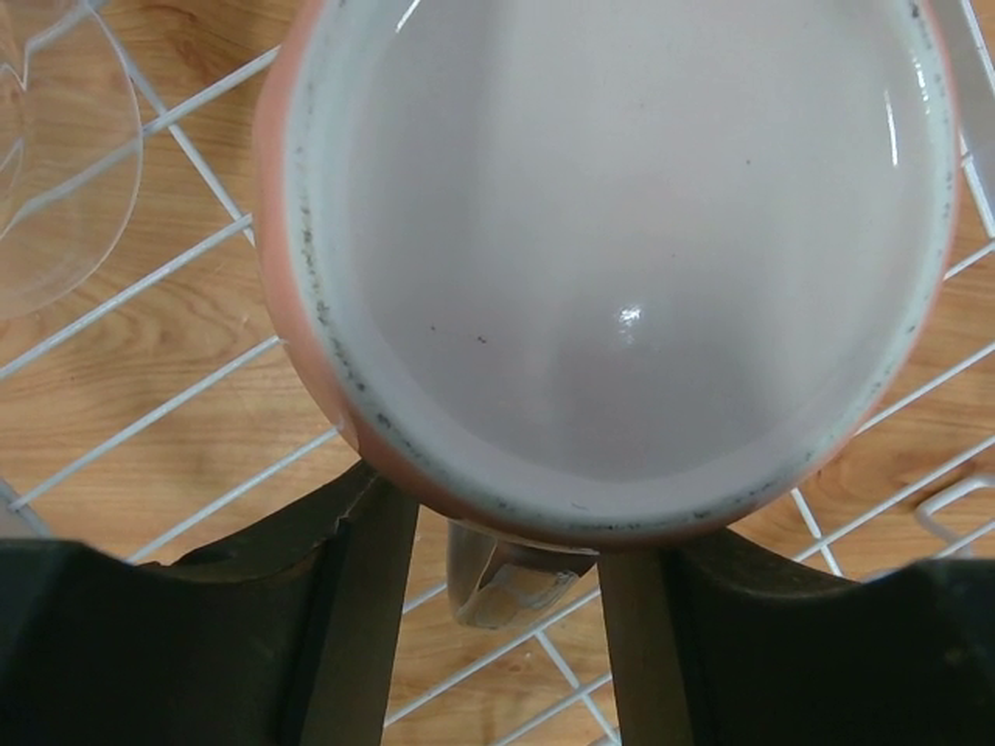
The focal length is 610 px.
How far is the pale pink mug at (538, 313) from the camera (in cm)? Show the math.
True size ≈ 8.7 cm
Edge pixels: (271, 313), (927, 313)
Size in pixels = 927 - 271 = 656 px
Depth = focal length * true size / size in pixels = 610 * 8.7 / 656 = 8.1 cm
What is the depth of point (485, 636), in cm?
21.9
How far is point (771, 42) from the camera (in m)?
0.078
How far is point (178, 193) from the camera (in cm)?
17.7
